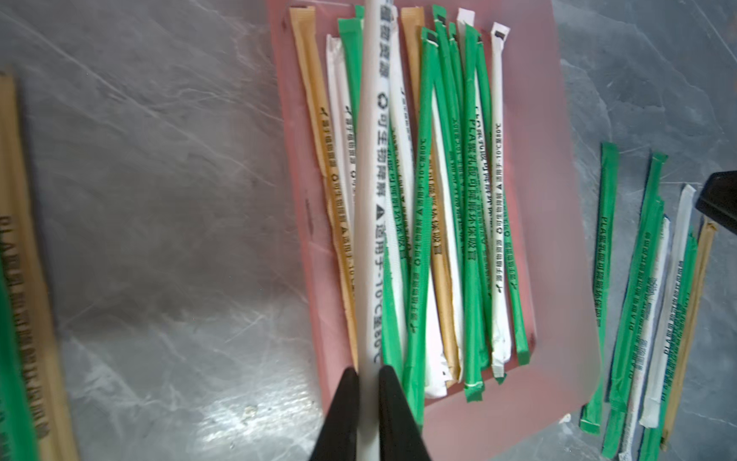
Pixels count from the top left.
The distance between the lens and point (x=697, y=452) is 11.7 in.
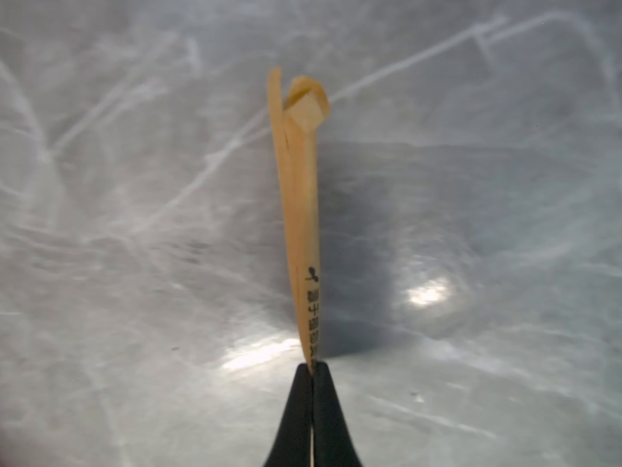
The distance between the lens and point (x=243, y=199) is 3.7 in.
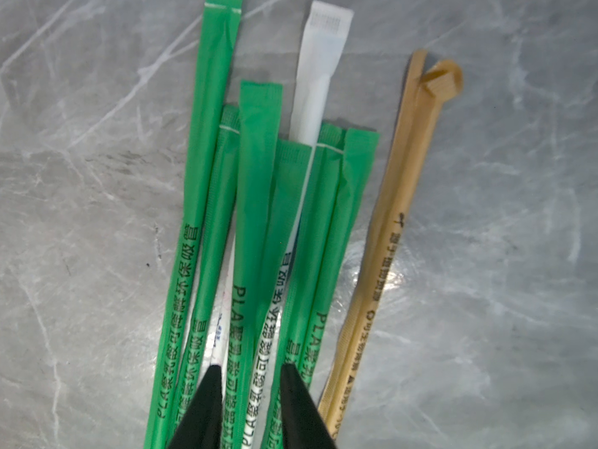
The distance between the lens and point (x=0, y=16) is 3.6 in.
